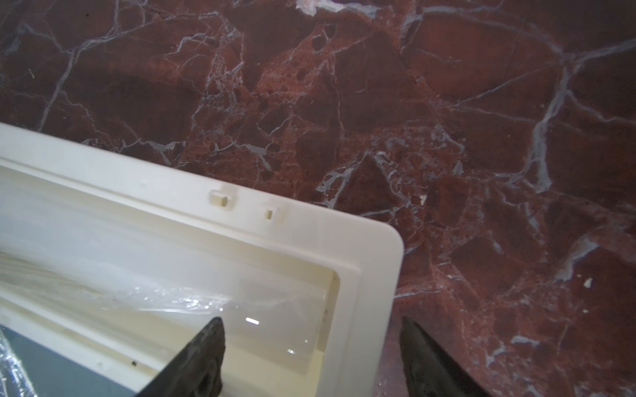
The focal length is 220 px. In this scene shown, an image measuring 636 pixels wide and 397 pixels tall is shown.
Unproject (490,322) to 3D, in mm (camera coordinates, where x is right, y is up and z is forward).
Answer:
(109, -74, 145)

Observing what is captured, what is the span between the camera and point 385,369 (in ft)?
0.49

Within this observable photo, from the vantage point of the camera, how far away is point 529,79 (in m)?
0.15

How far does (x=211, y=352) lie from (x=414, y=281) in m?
0.13

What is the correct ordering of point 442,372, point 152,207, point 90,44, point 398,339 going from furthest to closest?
point 90,44 > point 398,339 > point 152,207 > point 442,372

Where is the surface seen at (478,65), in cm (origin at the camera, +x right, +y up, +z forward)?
(10.9, 8.4, 15.6)

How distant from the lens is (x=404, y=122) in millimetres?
160

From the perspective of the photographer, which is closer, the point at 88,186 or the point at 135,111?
the point at 88,186

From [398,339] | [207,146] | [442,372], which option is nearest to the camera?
[442,372]

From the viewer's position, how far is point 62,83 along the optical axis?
0.20 metres

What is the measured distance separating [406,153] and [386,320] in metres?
0.11

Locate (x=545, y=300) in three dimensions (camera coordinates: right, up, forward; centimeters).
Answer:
(14.0, -5.9, 14.2)

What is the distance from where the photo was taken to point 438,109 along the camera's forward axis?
6.21 inches

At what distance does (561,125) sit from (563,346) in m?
0.13

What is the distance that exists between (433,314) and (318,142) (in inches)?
5.32

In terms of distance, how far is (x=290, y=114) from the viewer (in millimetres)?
172

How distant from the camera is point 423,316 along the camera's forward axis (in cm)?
15.0

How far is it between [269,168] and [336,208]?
5.9 cm

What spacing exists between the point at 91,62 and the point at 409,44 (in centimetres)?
28.2

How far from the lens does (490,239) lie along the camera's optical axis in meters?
0.15

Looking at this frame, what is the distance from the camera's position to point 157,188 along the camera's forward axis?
0.10 metres

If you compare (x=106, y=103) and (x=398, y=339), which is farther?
(x=106, y=103)

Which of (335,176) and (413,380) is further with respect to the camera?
(335,176)
